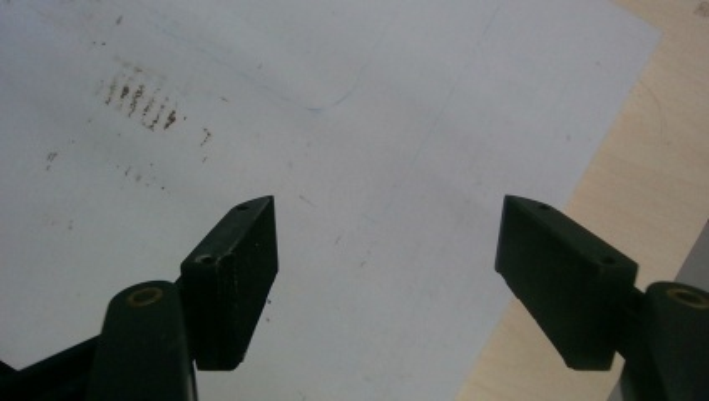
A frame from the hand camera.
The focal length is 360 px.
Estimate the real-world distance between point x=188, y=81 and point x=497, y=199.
269 mm

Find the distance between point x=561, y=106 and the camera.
291 mm

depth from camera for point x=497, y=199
290 mm

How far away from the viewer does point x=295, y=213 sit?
292 mm

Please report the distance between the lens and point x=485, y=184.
290 mm

